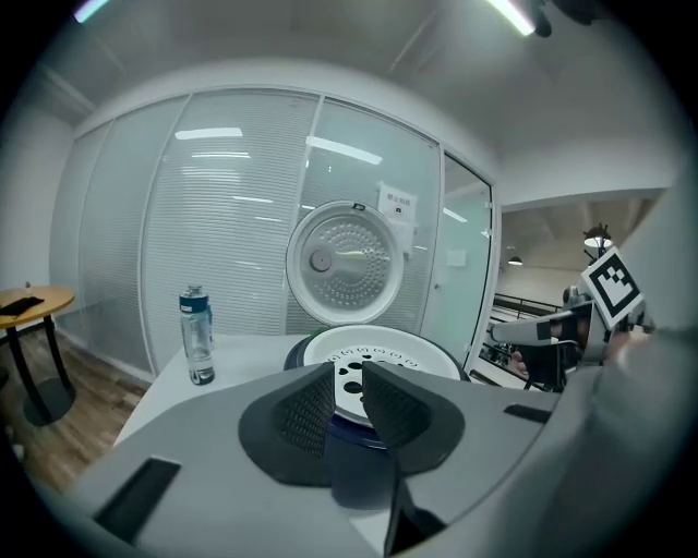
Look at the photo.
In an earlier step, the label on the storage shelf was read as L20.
Not the pixel distance, the real one: how far is pixel (247, 245) from the point near (376, 349)?
=> 93.7 cm
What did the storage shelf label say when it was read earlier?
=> The storage shelf label said L20.
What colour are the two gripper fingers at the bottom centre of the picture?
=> The gripper fingers are black.
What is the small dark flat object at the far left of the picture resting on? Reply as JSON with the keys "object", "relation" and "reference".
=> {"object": "small dark flat object", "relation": "on", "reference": "round wooden table"}
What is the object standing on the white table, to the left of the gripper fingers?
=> A bottle
How far into the scene is the point near (376, 349), counting from the camera?
=> 30.2 cm
